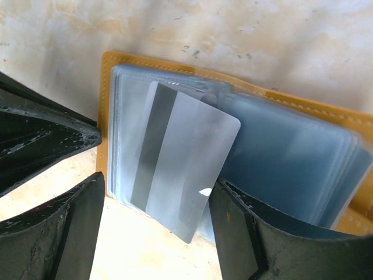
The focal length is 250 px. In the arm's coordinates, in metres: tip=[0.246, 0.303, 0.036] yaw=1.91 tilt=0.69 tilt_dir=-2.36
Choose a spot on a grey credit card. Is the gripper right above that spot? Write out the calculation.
Grey credit card: at (183, 152)
Where the gripper would land: (156, 176)
Offset right in the picture ≈ 0.017 m
Offset up in the picture ≈ 0.017 m
Picture right, in the arm's axes = (cos(yaw), sin(yaw)) = (cos(1.91), sin(1.91)) = (-0.333, 0.943)
Picture up, in the arm's axes = (-sin(yaw), cos(yaw)) = (-0.943, -0.333)
Move = offset right × picture right + offset up × picture up = 0.017 × (-0.333, 0.943) + 0.017 × (-0.943, -0.333) = (-0.022, 0.010) m
Goal = tip + move = (0.246, 0.303) + (-0.022, 0.010) = (0.224, 0.313) m
Length of the move = √((-0.022)² + 0.010²) = 0.024 m
Lined up (within 0.02 m)? 0.024 ≥ 0.02, so no
